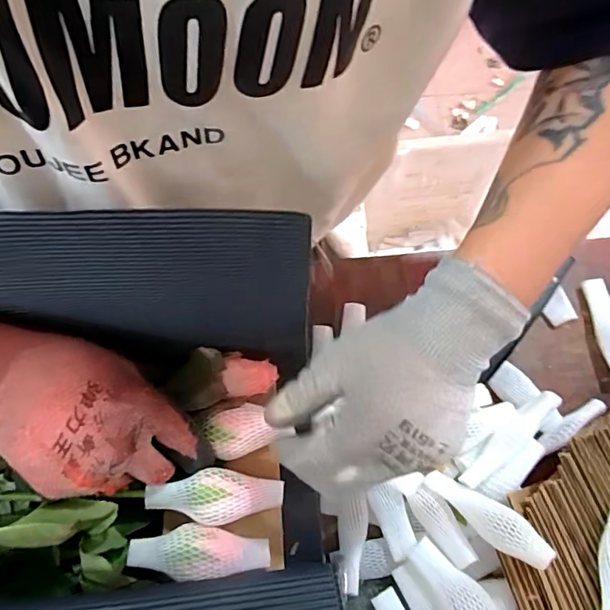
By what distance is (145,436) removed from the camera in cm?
26.3

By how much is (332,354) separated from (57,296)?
15.7 cm

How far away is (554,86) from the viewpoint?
0.266 meters

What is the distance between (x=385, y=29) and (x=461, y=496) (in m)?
0.288

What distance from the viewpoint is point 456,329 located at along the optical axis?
241 mm

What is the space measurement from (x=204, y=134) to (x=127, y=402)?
138mm

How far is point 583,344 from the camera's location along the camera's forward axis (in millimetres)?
437

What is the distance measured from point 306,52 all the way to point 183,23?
0.045m

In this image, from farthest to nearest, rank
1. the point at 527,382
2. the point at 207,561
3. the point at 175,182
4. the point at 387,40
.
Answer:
the point at 527,382 → the point at 207,561 → the point at 175,182 → the point at 387,40

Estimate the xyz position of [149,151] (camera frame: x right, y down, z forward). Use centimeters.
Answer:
(-6.6, -6.4, 21.8)

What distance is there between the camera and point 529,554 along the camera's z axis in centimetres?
30.0

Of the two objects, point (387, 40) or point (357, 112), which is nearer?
point (387, 40)

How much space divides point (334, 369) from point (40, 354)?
5.97 inches

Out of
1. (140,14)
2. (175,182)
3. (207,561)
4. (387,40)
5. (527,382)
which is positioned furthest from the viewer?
(527,382)

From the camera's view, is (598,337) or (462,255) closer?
(462,255)

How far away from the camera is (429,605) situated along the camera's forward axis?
1.043 feet

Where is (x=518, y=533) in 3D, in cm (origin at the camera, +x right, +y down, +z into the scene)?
(13.8, 14.9, 30.9)

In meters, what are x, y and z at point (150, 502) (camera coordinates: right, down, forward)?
(-0.095, 0.122, 0.292)

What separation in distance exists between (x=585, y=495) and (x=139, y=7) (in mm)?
374

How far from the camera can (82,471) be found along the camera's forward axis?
247 millimetres

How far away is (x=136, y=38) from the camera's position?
0.175 m

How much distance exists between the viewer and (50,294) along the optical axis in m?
0.275
